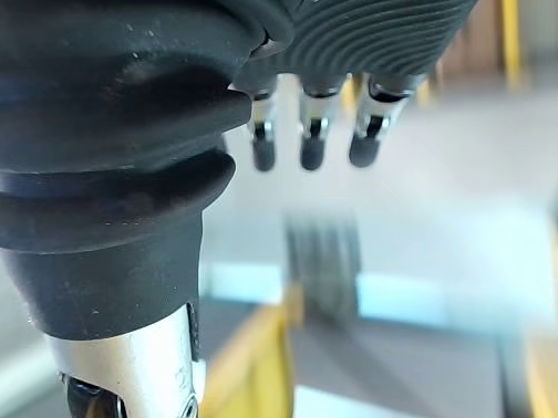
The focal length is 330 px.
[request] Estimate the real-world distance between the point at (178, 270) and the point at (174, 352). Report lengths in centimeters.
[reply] 2.7
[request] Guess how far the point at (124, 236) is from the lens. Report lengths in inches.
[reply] 2.7
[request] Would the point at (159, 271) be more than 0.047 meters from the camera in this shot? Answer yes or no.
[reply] Yes.
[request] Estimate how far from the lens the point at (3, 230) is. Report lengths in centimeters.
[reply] 6.1
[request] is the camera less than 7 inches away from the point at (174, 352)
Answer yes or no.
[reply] Yes.
